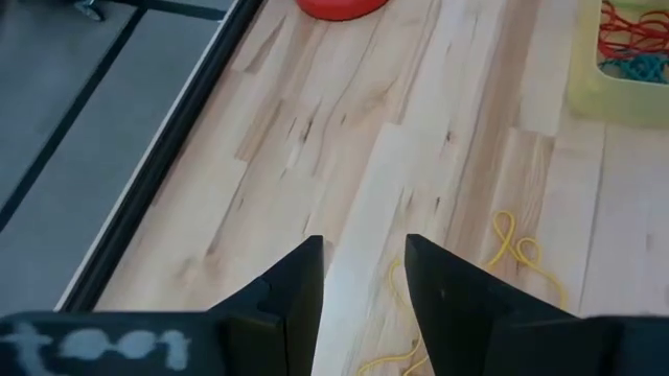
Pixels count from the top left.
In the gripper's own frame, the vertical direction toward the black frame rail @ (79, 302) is down.
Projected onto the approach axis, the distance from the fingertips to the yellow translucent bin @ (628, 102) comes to 22.2 cm.
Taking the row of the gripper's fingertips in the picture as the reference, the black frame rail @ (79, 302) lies below it.
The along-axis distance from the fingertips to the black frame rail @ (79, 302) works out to 19.4 cm.
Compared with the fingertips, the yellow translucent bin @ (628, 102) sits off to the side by 25.8 cm to the right.
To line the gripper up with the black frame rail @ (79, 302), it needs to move 28.1 cm to the left.
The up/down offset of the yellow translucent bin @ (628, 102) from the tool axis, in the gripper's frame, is 2.7 cm up.
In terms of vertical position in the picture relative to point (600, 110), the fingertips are further down.
